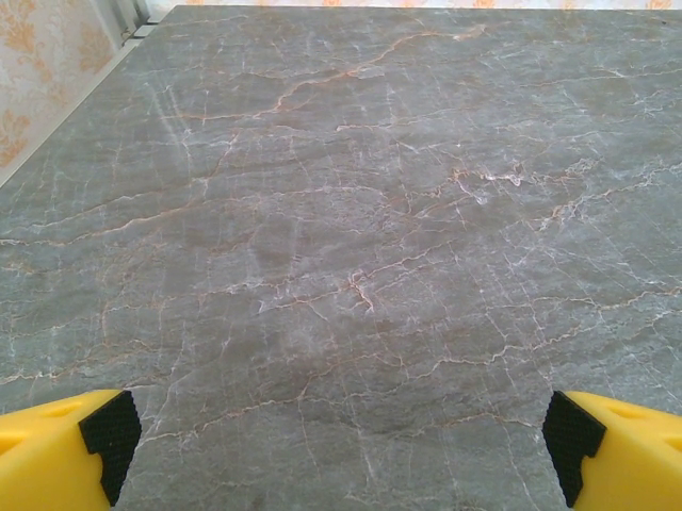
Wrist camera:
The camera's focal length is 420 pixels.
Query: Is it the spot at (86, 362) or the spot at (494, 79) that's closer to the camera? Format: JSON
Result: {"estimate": "spot at (86, 362)"}
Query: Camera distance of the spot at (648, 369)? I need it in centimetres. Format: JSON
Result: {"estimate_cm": 16.0}
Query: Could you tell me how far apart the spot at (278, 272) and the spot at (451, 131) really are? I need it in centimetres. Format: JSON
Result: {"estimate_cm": 14.1}
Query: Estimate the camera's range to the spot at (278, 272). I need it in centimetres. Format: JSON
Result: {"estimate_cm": 20.0}
